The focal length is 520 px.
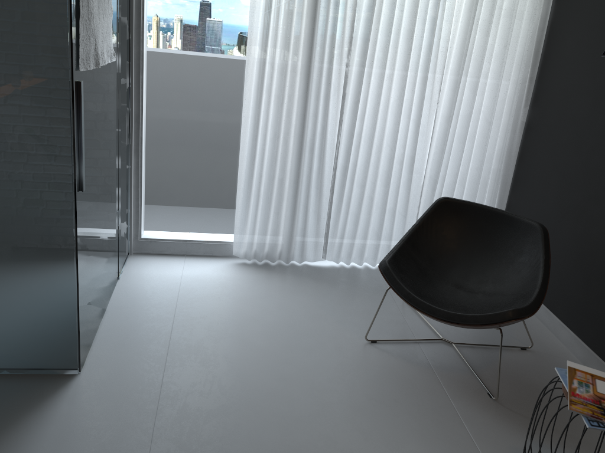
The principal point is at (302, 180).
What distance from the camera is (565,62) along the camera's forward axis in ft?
10.0

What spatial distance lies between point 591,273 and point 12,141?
110 inches

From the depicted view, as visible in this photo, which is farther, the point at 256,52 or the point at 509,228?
the point at 256,52

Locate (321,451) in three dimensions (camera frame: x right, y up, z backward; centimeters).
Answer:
(7, -105, -201)

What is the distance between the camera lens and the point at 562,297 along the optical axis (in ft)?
9.73

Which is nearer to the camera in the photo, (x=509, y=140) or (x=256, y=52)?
(x=256, y=52)

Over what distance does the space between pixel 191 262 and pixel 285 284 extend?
642mm

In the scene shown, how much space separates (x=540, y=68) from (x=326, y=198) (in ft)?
5.21

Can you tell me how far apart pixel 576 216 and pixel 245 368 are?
1959mm

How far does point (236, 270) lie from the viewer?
132 inches

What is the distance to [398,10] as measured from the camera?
311cm

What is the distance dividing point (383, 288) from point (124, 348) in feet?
5.27

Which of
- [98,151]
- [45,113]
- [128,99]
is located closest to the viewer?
[45,113]

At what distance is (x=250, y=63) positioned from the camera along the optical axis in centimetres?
307

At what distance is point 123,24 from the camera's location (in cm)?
279

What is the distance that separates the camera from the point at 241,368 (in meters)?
2.44

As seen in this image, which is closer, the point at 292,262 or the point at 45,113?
the point at 45,113

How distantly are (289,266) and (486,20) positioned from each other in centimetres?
199

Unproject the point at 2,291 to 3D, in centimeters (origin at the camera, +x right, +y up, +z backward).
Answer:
(-122, -45, -213)

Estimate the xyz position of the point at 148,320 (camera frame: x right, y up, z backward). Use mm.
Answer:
(-803, -735, -2724)

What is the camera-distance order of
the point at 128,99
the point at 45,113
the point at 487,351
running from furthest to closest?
the point at 128,99, the point at 487,351, the point at 45,113

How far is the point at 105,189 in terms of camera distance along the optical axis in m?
2.58

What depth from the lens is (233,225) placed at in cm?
352
